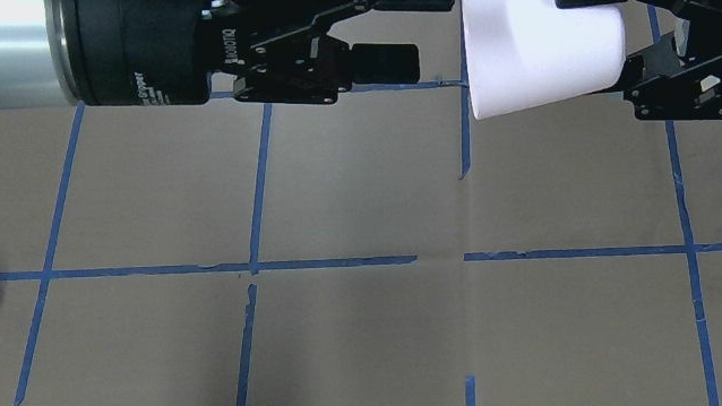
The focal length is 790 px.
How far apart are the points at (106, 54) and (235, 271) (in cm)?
56.2
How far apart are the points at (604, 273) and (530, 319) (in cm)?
9.9
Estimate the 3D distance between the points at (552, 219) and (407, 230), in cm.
16.5
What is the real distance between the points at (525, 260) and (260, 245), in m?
0.302
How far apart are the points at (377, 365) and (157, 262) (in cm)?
28.7
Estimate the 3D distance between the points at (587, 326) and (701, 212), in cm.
19.5
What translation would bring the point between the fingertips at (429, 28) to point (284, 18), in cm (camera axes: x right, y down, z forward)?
-6.6, 0.9, -4.5
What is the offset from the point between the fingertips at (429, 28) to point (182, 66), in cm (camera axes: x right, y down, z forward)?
-11.1, 3.3, -5.1
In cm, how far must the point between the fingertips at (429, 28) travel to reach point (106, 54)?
15.7
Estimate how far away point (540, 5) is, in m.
0.420
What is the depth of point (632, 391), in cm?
80.7
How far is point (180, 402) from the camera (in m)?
0.833
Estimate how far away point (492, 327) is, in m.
0.846
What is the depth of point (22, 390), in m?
0.847
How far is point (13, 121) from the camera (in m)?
0.994
